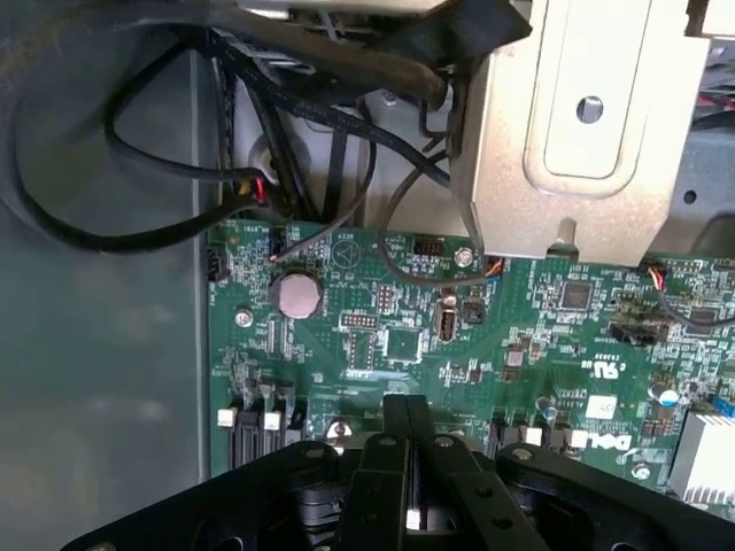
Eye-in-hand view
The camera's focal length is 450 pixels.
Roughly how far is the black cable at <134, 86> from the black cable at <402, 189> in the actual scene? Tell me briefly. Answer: Approximately 8.4 centimeters.
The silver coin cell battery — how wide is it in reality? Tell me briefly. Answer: 2.2 centimeters
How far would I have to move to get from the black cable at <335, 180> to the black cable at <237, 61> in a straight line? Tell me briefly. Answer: Looks like 7.4 centimeters.
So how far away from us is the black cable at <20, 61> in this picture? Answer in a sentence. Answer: It's about 7.4 centimeters away.
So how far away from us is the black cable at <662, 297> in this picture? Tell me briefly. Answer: 17.9 centimeters or so.
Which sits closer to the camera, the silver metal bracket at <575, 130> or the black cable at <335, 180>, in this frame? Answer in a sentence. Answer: The silver metal bracket is in front.
